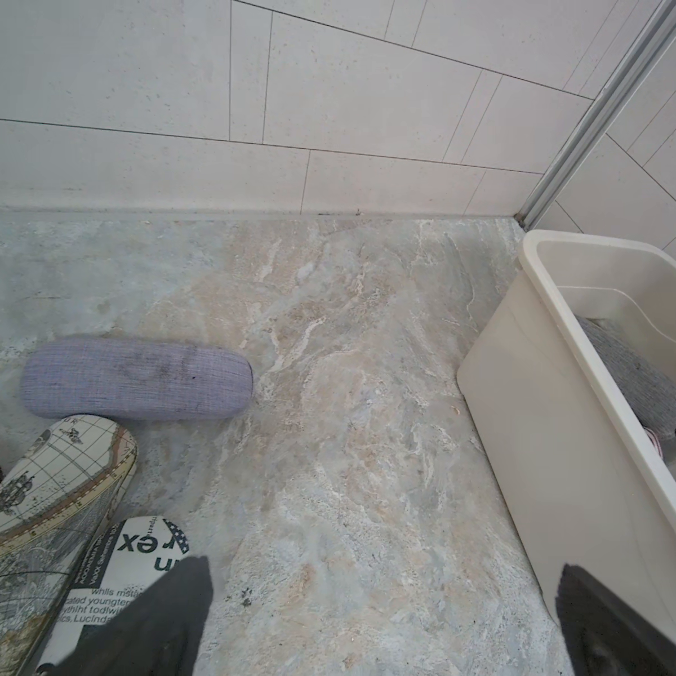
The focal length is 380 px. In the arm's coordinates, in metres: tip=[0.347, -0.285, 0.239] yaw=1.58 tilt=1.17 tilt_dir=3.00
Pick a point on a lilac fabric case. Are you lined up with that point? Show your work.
Lilac fabric case: pixel (105, 376)
Spot straight below the gripper: (277, 637)
Offset right in the picture ≈ -0.157 m
Offset up in the picture ≈ 0.144 m
Picture right, in the arm's axes = (cos(yaw), sin(yaw)) = (cos(1.58), sin(1.58)) = (-0.009, 1.000)
Picture up, in the arm's axes = (-sin(yaw), cos(yaw)) = (-1.000, -0.009)
Move = offset right · picture right + offset up · picture up = -0.157 · (-0.009, 1.000) + 0.144 · (-1.000, -0.009) = (-0.143, -0.158) m
Goal = tip + move = (0.347, -0.285) + (-0.143, -0.158) = (0.204, -0.443) m
Length of the move = √((-0.143)² + (-0.158)²) = 0.213 m
Lined up (within 0.02 m)? 0.213 ≥ 0.02, so no
